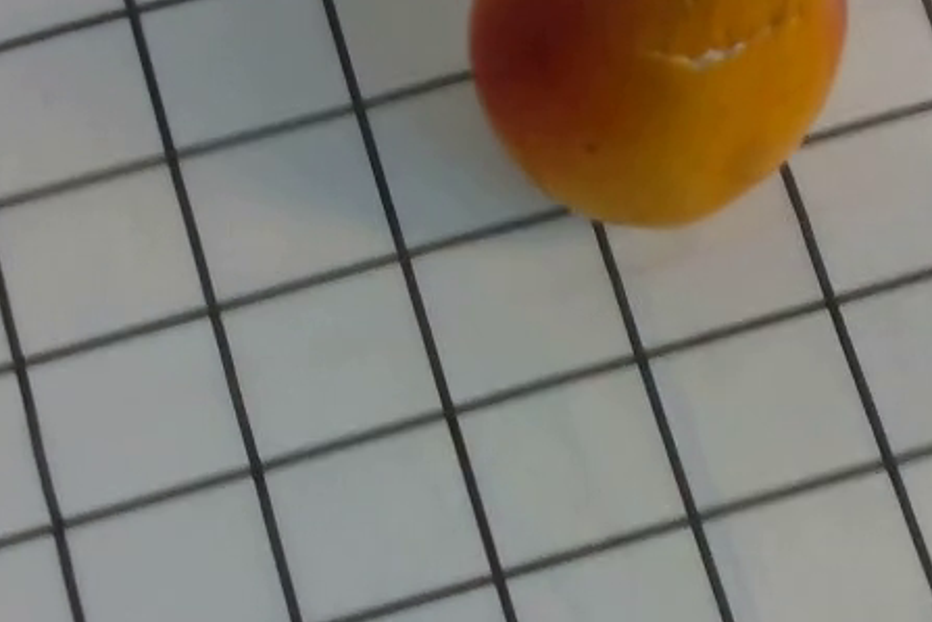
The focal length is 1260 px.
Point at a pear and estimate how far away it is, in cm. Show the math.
Location: (661, 67)
Edges: (476, 82), (832, 82)
Size in pixels = 832 - 476 = 356 px
Physical size ~ 8.5 cm
Depth = focal length * physical size / size in pixels = 1260 * 8.5 / 356 = 30.1 cm
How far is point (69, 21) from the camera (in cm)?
36.5
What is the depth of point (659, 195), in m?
0.31
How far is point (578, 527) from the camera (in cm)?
32.9
